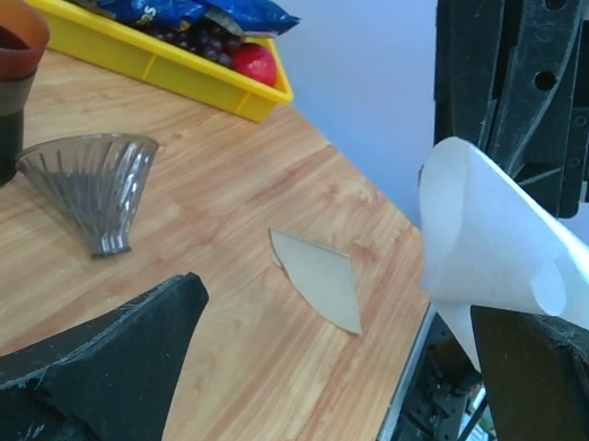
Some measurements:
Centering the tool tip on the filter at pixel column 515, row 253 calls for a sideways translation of 45 mm to the right.
